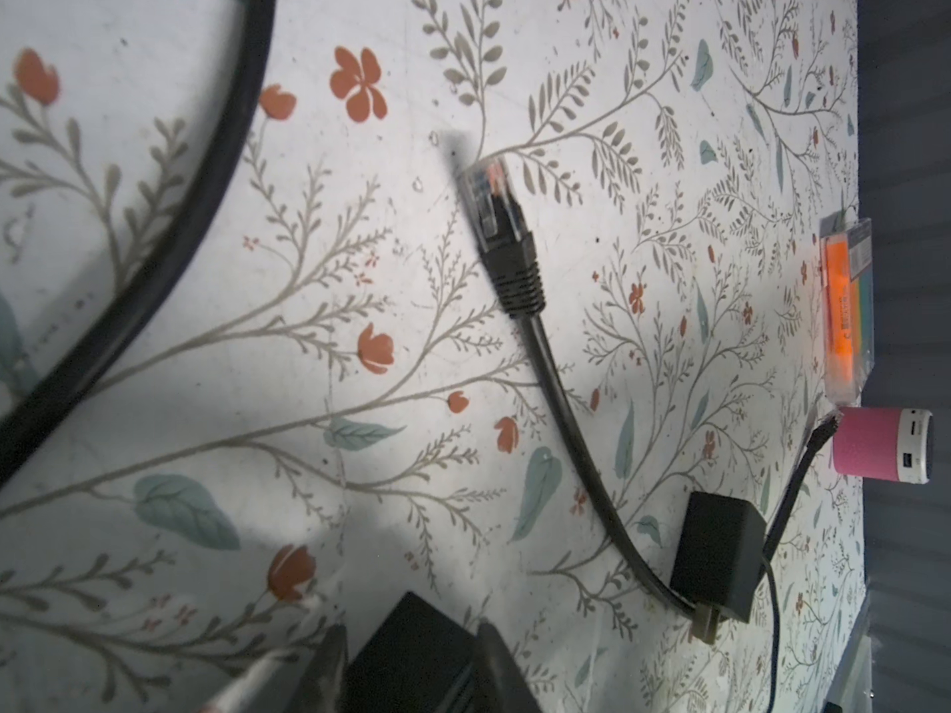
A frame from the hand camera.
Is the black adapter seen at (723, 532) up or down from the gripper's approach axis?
down
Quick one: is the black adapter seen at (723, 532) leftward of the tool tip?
No
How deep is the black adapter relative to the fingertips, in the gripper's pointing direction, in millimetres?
101
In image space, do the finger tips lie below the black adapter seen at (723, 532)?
Yes
